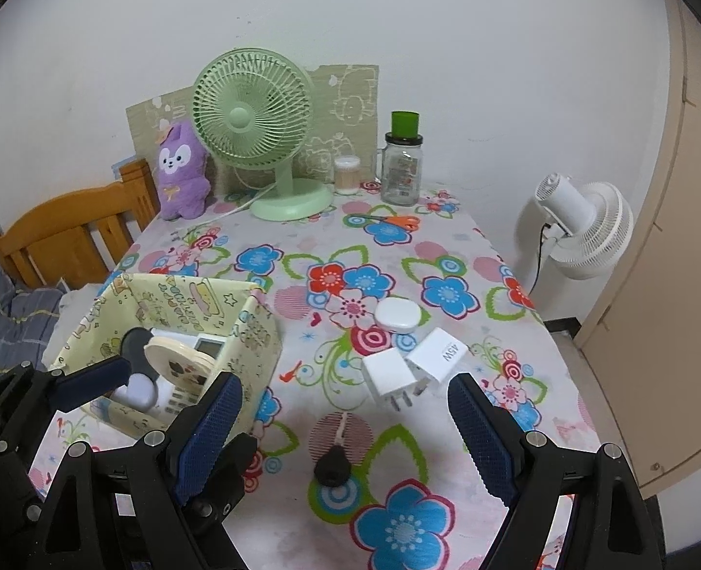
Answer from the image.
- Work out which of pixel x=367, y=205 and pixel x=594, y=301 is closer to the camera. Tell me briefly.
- Pixel x=367, y=205, I think.
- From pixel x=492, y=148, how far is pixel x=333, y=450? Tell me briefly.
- About 74.2 centimetres apart.
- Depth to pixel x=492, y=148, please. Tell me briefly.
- I'd say 64.2 centimetres.
